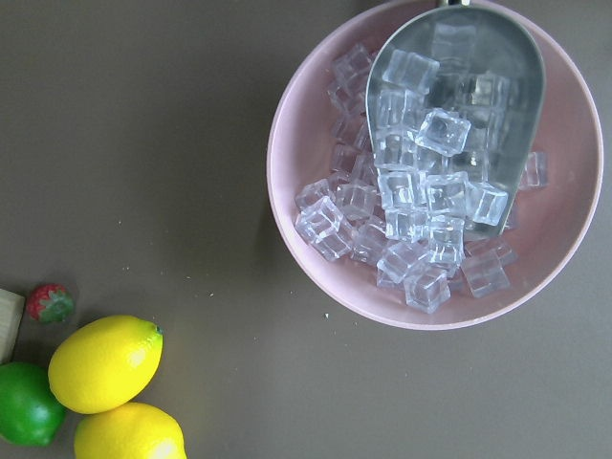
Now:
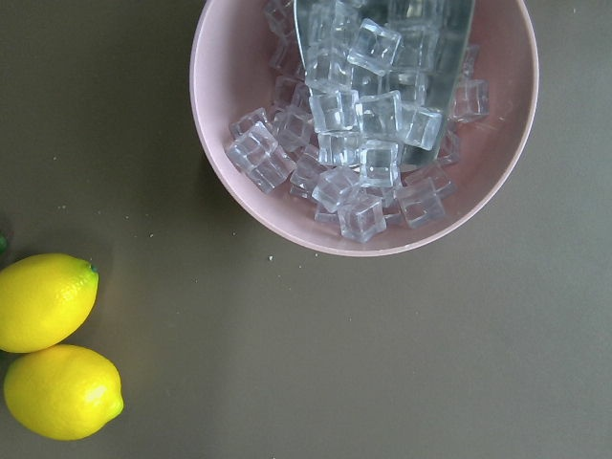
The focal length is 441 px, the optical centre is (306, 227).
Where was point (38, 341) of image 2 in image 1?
[109, 403]
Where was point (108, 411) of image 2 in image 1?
out of view
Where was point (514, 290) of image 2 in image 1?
[569, 346]
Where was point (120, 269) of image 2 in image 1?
[181, 327]
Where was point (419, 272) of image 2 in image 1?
[473, 329]
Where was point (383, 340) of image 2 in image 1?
[439, 397]
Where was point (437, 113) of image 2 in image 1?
[503, 191]
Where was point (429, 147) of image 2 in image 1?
[495, 223]
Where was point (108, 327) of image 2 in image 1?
[169, 383]
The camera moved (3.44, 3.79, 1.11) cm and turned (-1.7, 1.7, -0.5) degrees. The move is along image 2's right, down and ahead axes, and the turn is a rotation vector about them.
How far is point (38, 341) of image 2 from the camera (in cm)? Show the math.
Match in image 1: (109, 403)
Lens distortion: small
With the camera's turn undone = (109, 403) rotated by (1.7, -1.7, 0.5) degrees = (94, 389)
Shift in x = 94 − 38 = 56 px
Pixels from centre = 94 − 306 = -212 px
Depth = (focal length × move right − pixels from centre × move ahead) / shift = (441 × 3.44 − (-212) × 1.11) / 56 = (1517.04 − (-235.32)) / 56 = 1752.36 / 56 = 31.3 cm
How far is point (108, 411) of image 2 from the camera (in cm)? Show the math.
Match in image 1: out of view, so can't triangulate
Depth ≈ 32.1 cm
